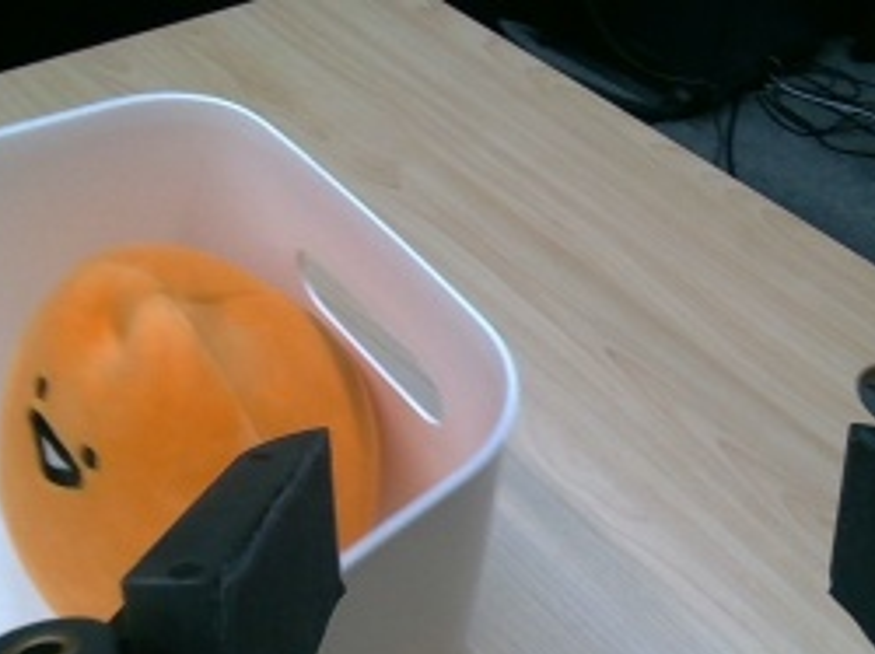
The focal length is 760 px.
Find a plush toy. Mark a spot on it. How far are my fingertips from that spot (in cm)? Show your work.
Where the fingertips would meet: pixel (580, 463), depth: about 11.2 cm
Plush toy: pixel (148, 421), depth: about 18.7 cm
Forward = object depth - fingertip depth = 18.7 - 11.2 = 7.5 cm
Right of the fingertips: about -10.1 cm
Down from the fingertips: about -0.6 cm
Total distance = sqrt(forward^2 + right^2 + down^2) = sqrt(7.5^2 + (-10.1)^2 + (-0.6)^2) = 12.6 cm
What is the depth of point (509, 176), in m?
0.480
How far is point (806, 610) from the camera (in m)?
0.319
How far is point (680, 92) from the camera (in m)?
1.672
